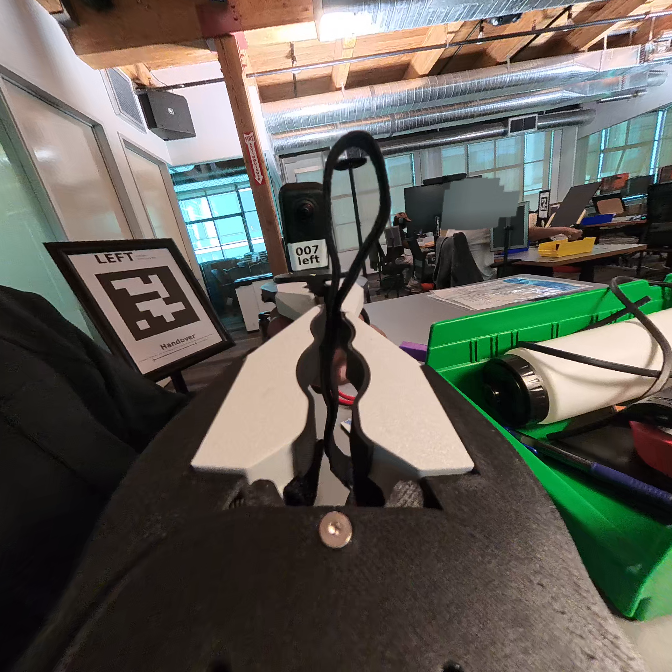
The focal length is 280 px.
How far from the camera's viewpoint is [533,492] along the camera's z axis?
6.2cm

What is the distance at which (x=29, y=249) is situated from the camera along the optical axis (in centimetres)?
181.1

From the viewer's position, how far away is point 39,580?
173mm

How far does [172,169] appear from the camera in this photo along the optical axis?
159.68 inches

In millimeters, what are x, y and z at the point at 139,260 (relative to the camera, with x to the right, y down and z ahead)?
(-436, -167, 625)

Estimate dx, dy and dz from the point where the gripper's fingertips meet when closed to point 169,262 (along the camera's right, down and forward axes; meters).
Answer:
(-0.399, -0.164, 0.529)

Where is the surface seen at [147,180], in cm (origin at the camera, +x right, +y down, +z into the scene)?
(-216.8, -178.9, 324.3)

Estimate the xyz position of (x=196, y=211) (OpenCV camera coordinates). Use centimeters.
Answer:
(-241.4, -215.4, 486.7)

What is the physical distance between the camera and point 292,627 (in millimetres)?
40

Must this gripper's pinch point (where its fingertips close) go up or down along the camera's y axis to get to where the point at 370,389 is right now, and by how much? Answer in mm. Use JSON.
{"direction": "down", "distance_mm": 31}

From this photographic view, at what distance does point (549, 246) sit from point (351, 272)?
9.270 feet

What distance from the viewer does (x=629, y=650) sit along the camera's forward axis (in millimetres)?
42

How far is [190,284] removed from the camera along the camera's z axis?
2.311ft

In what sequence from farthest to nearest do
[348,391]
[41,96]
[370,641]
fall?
[41,96], [348,391], [370,641]

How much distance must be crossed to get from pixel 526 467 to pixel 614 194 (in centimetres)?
571.5

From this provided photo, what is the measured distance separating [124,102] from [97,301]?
3779 mm

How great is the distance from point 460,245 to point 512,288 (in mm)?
1511

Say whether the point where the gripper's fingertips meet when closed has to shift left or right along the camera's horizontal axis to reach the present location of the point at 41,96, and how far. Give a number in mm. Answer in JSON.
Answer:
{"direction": "left", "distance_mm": 2073}

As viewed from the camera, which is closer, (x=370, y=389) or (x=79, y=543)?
(x=370, y=389)

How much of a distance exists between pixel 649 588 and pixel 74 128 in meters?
3.598

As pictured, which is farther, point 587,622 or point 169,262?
point 169,262

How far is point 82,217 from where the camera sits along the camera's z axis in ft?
7.179

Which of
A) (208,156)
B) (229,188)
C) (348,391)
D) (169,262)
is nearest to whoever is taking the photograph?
(348,391)

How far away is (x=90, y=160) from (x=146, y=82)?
5.676 feet

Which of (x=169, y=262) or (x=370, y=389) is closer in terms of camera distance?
(x=370, y=389)

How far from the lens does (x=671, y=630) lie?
133 mm

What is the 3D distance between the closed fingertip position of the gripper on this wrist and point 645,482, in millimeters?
253
